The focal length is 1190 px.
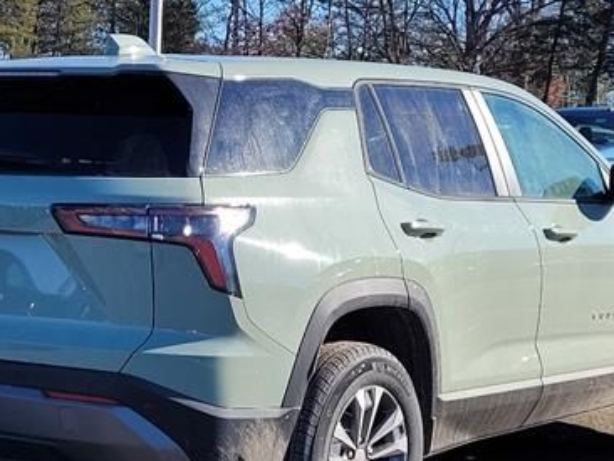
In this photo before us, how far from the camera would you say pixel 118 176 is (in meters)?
3.75

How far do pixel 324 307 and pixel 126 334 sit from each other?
0.66 meters

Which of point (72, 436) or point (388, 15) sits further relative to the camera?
point (388, 15)

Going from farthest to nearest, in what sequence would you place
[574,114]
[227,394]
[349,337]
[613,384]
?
[574,114]
[613,384]
[349,337]
[227,394]

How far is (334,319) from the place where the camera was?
3955mm

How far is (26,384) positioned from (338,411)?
1027 millimetres

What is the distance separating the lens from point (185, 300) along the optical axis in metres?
3.65

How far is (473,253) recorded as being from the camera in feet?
14.9

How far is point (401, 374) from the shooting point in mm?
4243

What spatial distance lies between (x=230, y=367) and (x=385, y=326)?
2.92 feet

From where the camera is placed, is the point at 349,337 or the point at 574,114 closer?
the point at 349,337

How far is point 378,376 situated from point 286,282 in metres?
0.57

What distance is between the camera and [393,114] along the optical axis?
4.55 m

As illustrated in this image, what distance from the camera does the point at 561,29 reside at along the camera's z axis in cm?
6119

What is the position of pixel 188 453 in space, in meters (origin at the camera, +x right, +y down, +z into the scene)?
(-0.36, 0.68, 3.66)

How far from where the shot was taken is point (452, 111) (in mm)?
4854

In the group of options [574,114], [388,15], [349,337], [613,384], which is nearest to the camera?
[349,337]

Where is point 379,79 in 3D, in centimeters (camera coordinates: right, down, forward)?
(28, -58, 457)

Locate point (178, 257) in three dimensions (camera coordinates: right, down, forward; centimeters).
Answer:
(-39, 8, 364)

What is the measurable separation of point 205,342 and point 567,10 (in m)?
59.8

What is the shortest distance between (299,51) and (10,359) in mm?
51033

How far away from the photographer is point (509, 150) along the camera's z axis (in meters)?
5.03
